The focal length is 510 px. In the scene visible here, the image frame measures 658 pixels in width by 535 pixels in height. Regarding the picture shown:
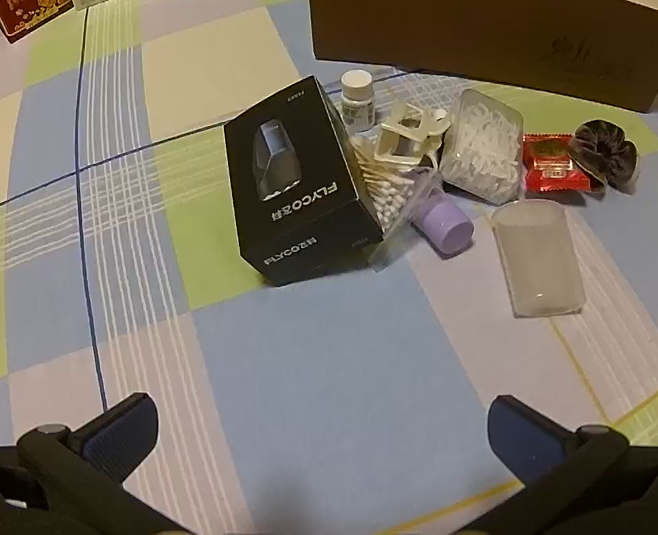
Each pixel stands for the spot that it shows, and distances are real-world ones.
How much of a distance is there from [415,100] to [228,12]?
0.826ft

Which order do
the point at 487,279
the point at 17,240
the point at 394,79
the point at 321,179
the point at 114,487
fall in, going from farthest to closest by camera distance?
1. the point at 394,79
2. the point at 17,240
3. the point at 487,279
4. the point at 321,179
5. the point at 114,487

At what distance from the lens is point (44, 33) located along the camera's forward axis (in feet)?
1.739

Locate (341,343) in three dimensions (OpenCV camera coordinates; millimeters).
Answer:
(8, 47, 312)

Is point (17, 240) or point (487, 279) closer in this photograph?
point (487, 279)

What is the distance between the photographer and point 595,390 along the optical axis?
0.931 ft

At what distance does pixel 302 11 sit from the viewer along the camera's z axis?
50.4cm

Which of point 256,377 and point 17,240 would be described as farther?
point 17,240

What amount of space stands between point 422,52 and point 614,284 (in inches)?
9.87

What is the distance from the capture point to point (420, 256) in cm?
34.2

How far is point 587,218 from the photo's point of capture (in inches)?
13.83

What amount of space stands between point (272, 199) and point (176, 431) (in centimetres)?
15.4

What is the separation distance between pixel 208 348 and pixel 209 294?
40 mm

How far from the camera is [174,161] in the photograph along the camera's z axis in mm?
403

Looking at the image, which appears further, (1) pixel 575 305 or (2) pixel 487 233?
(2) pixel 487 233

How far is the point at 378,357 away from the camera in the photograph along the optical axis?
30.6 centimetres

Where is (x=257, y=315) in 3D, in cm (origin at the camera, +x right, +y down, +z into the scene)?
(-4.6, 3.1, 32.6)

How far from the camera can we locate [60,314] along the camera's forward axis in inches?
13.07

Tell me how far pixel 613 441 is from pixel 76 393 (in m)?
0.316

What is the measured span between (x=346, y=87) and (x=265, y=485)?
0.286m

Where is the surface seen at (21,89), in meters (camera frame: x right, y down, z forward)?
(-0.348, -0.203, 0.472)

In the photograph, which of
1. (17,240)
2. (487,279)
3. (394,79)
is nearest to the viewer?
(487,279)

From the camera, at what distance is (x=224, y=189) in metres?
0.384
